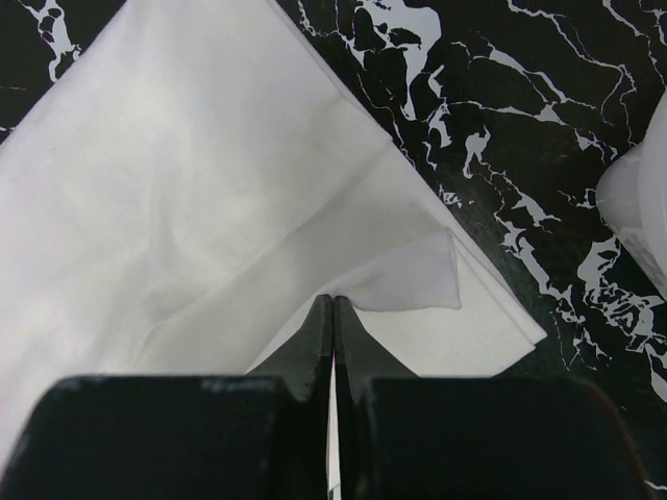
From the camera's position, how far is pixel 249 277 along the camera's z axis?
0.654 ft

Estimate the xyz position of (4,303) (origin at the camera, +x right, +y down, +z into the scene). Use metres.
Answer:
(-0.170, 0.025, 0.206)

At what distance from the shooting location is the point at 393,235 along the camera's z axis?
192 mm

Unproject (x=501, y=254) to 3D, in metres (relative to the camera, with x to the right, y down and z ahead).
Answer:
(0.077, 0.000, 0.190)

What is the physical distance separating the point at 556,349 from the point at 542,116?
0.11 metres

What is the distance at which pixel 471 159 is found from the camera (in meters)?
0.19

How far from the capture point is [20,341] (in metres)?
0.21

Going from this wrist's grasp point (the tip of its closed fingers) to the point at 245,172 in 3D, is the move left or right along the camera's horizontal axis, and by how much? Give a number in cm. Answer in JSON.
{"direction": "left", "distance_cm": 4.1}

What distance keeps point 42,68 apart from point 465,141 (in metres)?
0.21

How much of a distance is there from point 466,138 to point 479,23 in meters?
0.05

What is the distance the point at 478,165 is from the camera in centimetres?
18.7

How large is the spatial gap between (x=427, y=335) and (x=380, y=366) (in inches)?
4.63

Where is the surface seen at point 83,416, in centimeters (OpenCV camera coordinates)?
(-2.0, 1.3, 3.2)

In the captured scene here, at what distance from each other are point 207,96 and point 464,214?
0.432ft

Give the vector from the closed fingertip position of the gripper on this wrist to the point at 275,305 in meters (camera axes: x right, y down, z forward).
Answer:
(-0.029, 0.006, 0.051)

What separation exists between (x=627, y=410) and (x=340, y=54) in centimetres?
21.7

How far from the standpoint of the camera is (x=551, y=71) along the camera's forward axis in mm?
180

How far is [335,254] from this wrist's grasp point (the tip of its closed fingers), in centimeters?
5.0

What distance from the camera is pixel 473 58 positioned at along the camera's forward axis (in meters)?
0.18

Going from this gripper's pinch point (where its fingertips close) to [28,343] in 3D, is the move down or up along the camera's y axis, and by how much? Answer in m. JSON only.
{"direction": "down", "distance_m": 0.027}

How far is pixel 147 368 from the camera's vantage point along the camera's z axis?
0.21 metres

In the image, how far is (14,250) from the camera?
0.660 ft
